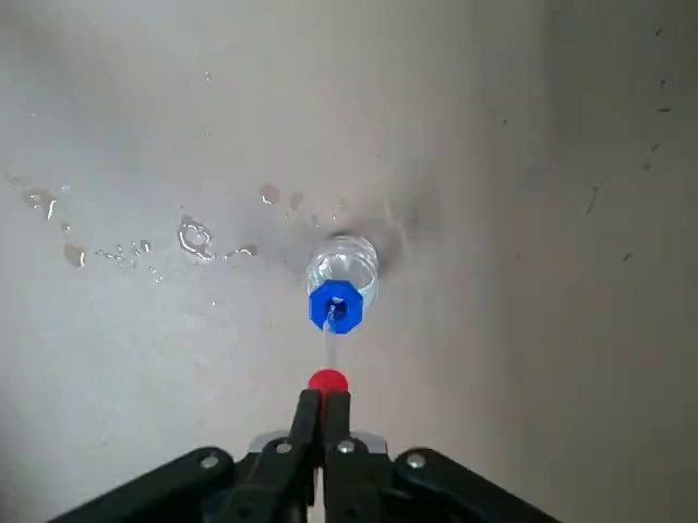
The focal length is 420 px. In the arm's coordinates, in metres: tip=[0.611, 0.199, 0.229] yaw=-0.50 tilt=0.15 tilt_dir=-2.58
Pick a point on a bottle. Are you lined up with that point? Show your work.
Bottle: at (343, 267)
Going straight down, the gripper lands at: (351, 303)
Error right in the picture ≈ -0.008 m
Error up in the picture ≈ 0.015 m
Picture right, in the arm's axes = (cos(yaw), sin(yaw)) = (cos(-0.50), sin(-0.50)) = (0.878, -0.479)
Picture up, in the arm's axes = (-sin(yaw), cos(yaw)) = (0.479, 0.878)
Move = error right · picture right + error up · picture up = -0.008 · (0.878, -0.479) + 0.015 · (0.479, 0.878) = (0.000, 0.017) m
New position = tip + move = (0.611, 0.199) + (0.000, 0.017) = (0.611, 0.216) m
Distance to move = √(0.000² + 0.017²) = 0.017 m
Lined up (within 0.02 m)? 0.017 < 0.02, so yes
